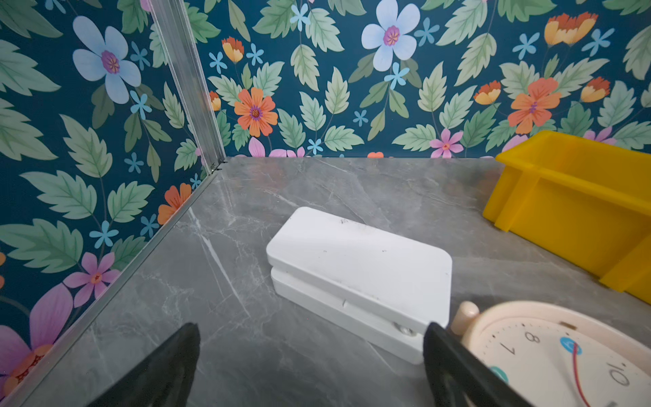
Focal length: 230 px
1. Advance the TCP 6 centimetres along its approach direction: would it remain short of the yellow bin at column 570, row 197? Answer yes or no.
yes
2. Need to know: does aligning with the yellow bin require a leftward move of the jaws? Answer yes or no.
no
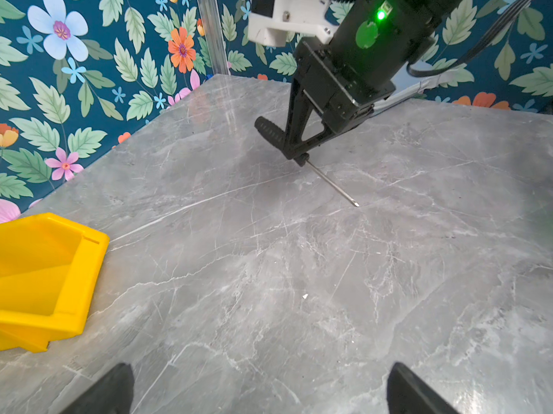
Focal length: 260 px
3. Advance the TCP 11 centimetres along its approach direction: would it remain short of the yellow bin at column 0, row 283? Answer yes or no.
yes
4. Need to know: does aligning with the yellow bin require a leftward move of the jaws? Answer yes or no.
yes
